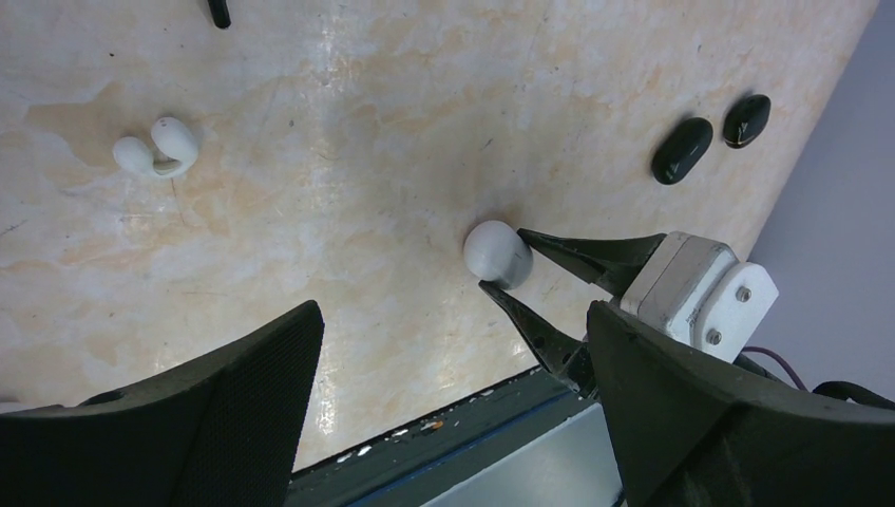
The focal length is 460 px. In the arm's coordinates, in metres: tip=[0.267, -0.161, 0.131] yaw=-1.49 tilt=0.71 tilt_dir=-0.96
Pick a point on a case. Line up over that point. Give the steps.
Case: pixel (496, 255)
Spot straight below the gripper: (316, 195)
Offset right in the picture: about 0.111 m
Offset up in the picture: about -0.066 m
Picture right, in the arm's axes = (cos(yaw), sin(yaw)) = (cos(-1.49), sin(-1.49)) = (0.081, -0.997)
Picture up, in the arm's axes = (-sin(yaw), cos(yaw)) = (0.997, 0.081)
Move = offset right * picture right + offset up * picture up = 0.111 * (0.081, -0.997) + (-0.066) * (0.997, 0.081) = (-0.057, -0.116) m
New position = tip + move = (0.267, -0.161) + (-0.057, -0.116) = (0.210, -0.277) m
Length of the move = sqrt((-0.057)^2 + (-0.116)^2) = 0.129 m
Lined up to begin with (within 0.02 m)? 0.129 >= 0.02, so no
